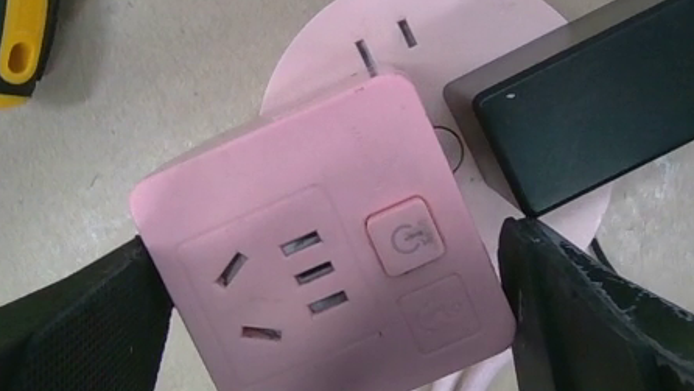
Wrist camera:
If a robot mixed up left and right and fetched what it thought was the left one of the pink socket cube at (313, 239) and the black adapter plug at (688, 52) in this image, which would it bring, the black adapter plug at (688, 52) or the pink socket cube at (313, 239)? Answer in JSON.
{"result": "the black adapter plug"}

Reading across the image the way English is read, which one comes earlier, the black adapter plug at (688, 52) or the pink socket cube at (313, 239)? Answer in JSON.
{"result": "the pink socket cube"}

